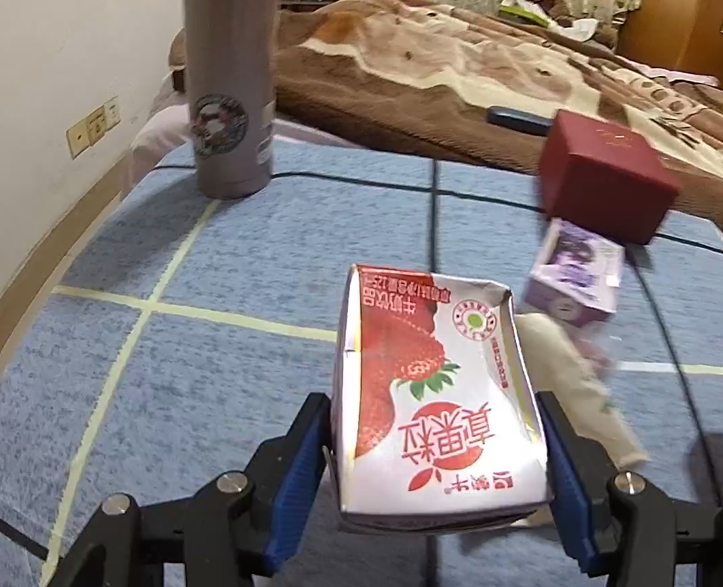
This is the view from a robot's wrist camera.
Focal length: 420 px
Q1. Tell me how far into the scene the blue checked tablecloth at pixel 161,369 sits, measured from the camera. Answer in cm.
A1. Approximately 19.7cm

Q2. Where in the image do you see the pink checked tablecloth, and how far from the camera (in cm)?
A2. No pink checked tablecloth in view, so I can't say.

